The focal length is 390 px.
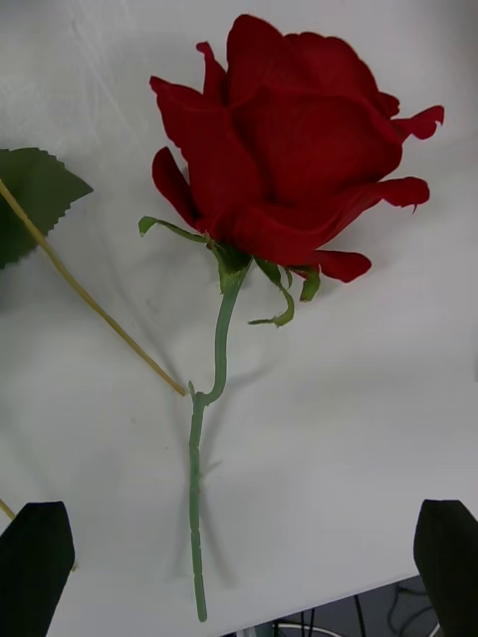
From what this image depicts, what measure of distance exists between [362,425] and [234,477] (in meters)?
0.079

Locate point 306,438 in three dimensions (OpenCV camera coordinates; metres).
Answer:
(0.040, 0.065, 0.214)

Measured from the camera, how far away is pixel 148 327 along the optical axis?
0.191 meters

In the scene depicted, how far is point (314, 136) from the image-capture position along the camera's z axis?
0.310ft

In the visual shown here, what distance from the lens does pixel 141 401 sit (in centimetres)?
20.8

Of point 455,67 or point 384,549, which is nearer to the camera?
point 455,67

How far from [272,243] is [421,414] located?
149 mm

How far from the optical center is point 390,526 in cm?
23.9

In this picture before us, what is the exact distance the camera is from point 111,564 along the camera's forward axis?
0.262 m

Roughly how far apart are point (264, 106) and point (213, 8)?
0.076m

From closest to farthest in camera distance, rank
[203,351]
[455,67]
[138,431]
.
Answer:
[455,67], [203,351], [138,431]

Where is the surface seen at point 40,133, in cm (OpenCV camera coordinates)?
(-7.9, -7.6, 15.8)

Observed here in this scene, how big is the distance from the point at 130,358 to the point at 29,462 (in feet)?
0.322

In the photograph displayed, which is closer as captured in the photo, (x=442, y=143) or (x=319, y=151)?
(x=319, y=151)

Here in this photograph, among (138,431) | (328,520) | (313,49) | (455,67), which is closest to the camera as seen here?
(313,49)

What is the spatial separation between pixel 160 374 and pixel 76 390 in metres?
0.048

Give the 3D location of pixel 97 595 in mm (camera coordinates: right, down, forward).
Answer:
(-98, 197, 276)

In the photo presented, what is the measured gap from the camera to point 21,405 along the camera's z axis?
212mm

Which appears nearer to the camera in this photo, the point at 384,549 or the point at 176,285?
the point at 176,285

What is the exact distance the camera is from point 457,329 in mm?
186

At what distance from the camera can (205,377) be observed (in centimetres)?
20.1

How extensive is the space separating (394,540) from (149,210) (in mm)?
244

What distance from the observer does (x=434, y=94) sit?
0.148m
